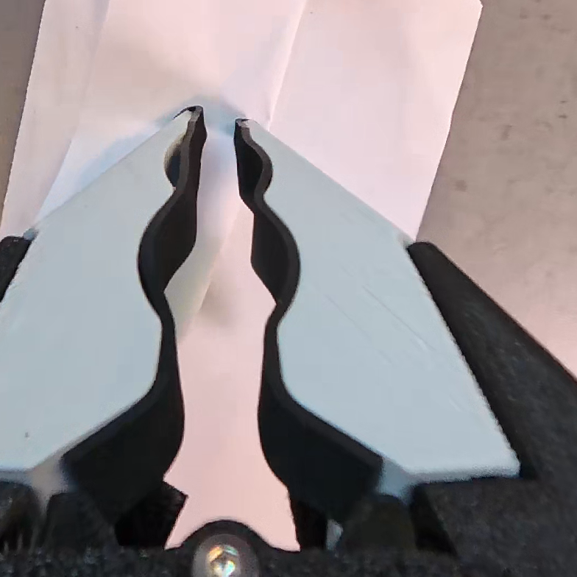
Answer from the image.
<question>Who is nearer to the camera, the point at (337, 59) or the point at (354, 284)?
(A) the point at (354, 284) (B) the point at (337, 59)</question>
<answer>A</answer>
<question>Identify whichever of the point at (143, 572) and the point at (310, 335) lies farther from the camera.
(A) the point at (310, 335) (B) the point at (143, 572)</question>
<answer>A</answer>
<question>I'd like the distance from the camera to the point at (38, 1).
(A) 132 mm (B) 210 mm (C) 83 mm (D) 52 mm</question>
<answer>A</answer>
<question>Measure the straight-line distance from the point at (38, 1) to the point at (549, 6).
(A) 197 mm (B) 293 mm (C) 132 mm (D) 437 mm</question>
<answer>C</answer>
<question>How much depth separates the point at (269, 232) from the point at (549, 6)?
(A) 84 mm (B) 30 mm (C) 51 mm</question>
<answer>C</answer>
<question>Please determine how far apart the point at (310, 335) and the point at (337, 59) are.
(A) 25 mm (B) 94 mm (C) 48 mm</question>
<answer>B</answer>
